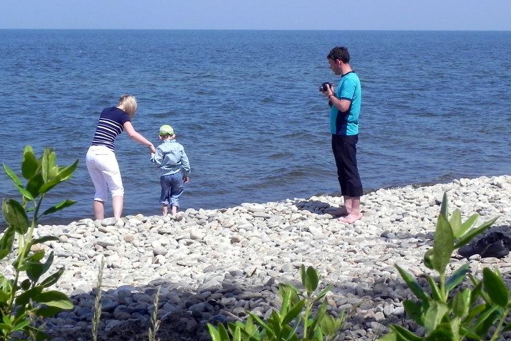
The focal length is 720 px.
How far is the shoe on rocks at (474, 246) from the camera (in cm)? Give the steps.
Opposite edges: (457, 255), (488, 242)
Actual size: about 29.4 cm
Size in pixels = sqrt((488 - 457)^2 + (255 - 242)^2) = 34 px
Distance from the camera = focal length * actual size / size in pixels = 720 * 29.4 / 34 = 622.6 cm
